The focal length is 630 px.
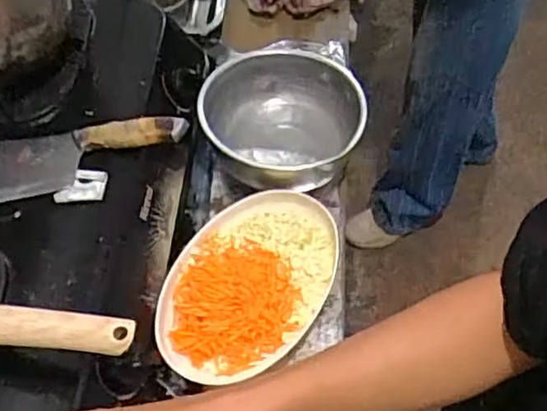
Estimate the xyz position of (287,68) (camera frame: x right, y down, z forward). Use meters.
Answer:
(0.019, -0.169, 0.801)

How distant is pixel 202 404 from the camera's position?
35.9 centimetres

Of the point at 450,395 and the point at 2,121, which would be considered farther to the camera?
the point at 2,121

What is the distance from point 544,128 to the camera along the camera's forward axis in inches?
65.38

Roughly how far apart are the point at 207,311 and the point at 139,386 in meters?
0.095

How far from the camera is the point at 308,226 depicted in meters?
0.699

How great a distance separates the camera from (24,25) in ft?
2.118

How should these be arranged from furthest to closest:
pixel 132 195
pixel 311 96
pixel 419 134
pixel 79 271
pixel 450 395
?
pixel 419 134, pixel 311 96, pixel 132 195, pixel 79 271, pixel 450 395

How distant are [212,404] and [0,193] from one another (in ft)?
1.275

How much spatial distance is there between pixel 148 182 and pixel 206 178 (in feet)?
0.287

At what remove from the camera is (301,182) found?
0.732 metres

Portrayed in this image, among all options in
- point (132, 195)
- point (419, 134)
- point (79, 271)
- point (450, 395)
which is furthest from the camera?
point (419, 134)

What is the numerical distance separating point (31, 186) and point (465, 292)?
17.34 inches

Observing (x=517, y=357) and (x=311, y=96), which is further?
(x=311, y=96)

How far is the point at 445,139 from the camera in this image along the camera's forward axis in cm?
144.1

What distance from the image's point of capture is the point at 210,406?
35.7 centimetres

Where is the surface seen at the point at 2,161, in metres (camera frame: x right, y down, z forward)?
(-0.267, -0.043, 0.670)

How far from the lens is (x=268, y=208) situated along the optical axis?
0.711m

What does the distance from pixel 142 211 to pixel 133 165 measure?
0.050 metres

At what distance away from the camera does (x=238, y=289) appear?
2.129ft

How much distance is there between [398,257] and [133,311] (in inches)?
40.30

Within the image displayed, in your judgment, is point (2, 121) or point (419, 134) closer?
point (2, 121)

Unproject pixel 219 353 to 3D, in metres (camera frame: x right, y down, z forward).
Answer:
(-0.054, 0.147, 0.632)
